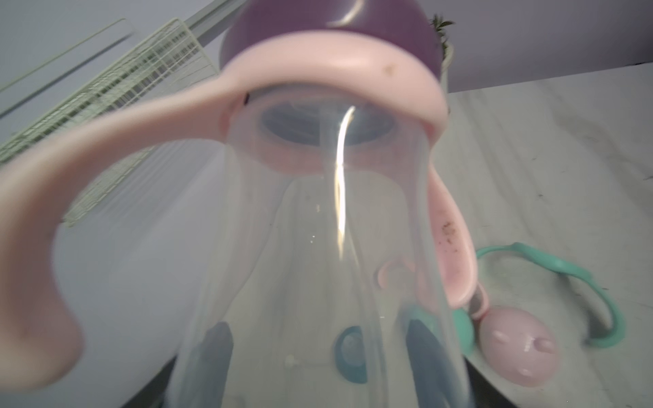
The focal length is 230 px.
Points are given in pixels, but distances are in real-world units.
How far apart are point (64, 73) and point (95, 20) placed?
0.291 feet

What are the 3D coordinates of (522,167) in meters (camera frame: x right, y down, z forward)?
(0.335, -0.052, 0.382)

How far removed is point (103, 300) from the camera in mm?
409

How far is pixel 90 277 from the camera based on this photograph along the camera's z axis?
0.39 meters

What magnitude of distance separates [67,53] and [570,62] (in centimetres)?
90.3

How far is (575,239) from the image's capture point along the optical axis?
29.3 cm

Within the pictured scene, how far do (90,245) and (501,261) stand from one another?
2.112 ft

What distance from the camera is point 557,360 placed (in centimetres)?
22.3

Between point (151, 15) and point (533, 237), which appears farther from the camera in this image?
point (151, 15)

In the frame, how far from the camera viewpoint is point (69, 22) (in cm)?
32.6

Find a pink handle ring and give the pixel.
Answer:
(336,63)

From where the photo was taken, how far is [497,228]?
343 millimetres

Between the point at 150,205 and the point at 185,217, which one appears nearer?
the point at 150,205

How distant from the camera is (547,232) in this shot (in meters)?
0.31

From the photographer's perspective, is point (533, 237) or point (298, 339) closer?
point (298, 339)

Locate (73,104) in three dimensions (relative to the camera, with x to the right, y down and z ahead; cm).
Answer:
(-35.6, -13.0, 32.9)

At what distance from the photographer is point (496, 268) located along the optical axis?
12.38 inches

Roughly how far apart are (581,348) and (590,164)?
0.25 metres
